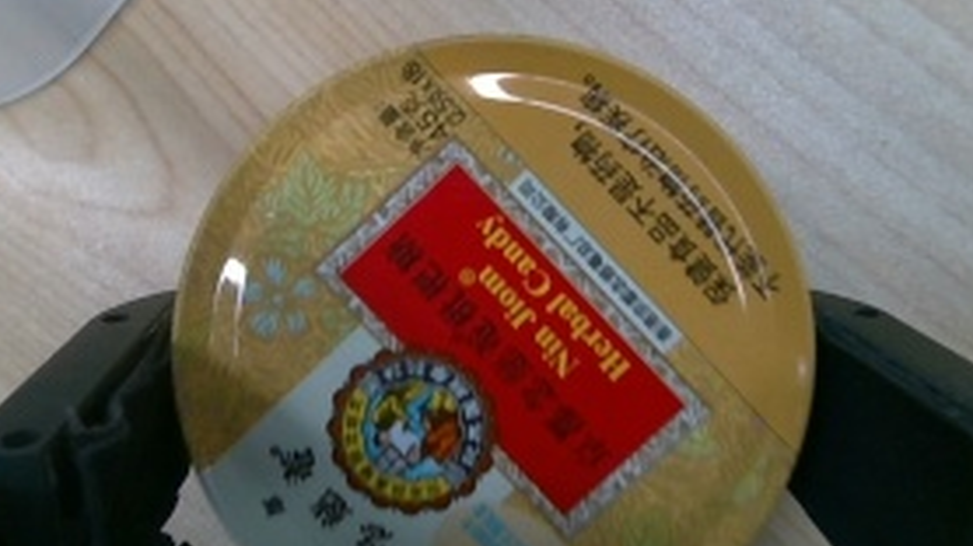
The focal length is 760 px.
> From this vantage point, how far off is the red label?
A) 0.271 metres B) 0.083 metres C) 0.150 metres
B
> More than 0.03 metres wide: is that true of the red label?
A) Yes B) No
B
> Before I go further, how long is the red label?
A) 0.018 metres B) 0.036 metres
B
> please estimate depth for the round gold candy tin
A) 0.044 metres B) 0.083 metres C) 0.158 metres D) 0.302 metres
B
